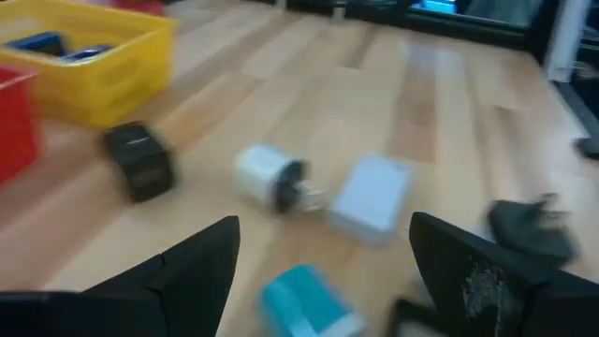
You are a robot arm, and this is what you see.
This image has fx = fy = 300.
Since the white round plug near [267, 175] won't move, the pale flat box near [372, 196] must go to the left in the image to meet it.
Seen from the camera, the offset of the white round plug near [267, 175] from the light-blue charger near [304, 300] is 2.2 centimetres left, 5.0 centimetres up and 5.5 centimetres forward.
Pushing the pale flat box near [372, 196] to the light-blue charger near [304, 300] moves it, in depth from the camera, closer
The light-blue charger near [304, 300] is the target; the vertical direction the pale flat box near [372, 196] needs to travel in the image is down.
